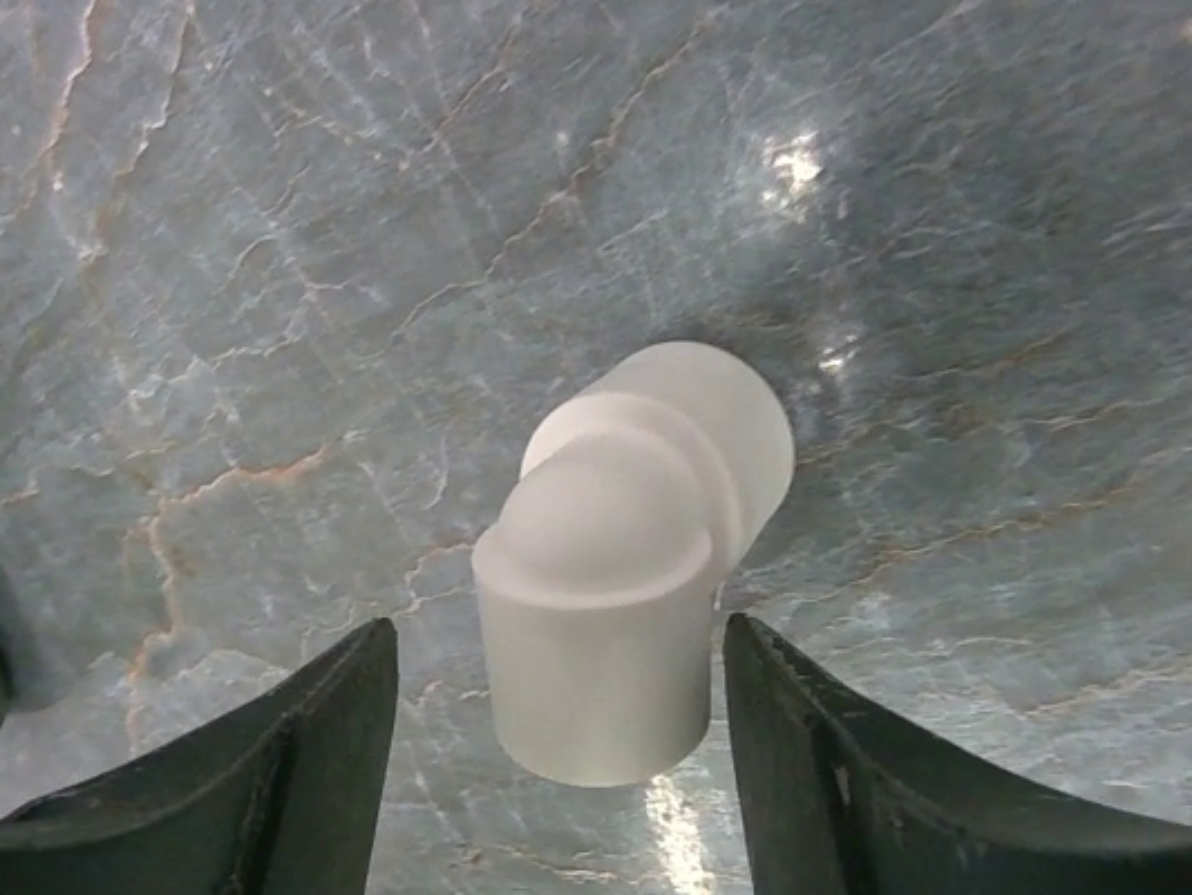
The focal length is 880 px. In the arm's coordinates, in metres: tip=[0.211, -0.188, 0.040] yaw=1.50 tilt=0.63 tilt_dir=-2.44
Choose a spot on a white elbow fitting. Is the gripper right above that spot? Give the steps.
White elbow fitting: at (658, 473)
Going straight down, the gripper lands at: (560, 642)
Offset right in the image ~ 0.019 m
Offset up in the image ~ 0.037 m
Image right, in the arm's axes = (cos(yaw), sin(yaw)) = (cos(1.50), sin(1.50)) = (0.071, 0.997)
Image up, in the arm's axes = (-sin(yaw), cos(yaw)) = (-0.997, 0.071)
Move = offset right * image right + offset up * image up = 0.019 * (0.071, 0.997) + 0.037 * (-0.997, 0.071) = (-0.036, 0.022) m
New position = tip + move = (0.211, -0.188) + (-0.036, 0.022) = (0.175, -0.166) m
Distance to move = sqrt((-0.036)**2 + 0.022**2) = 0.042 m
Lined up (within 0.02 m)? 0.042 >= 0.02, so no
